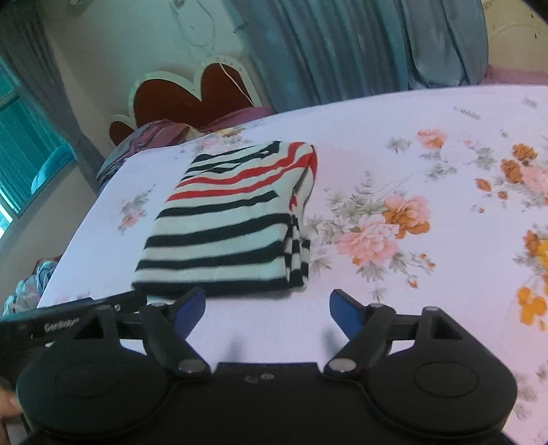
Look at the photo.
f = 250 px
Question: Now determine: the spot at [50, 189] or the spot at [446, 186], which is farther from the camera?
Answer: The spot at [50, 189]

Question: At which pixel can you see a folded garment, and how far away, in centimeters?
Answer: [233, 223], 28.9 cm

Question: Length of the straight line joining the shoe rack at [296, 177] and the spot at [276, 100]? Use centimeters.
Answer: I'd need a view that shows the shoe rack, and this one doesn't.

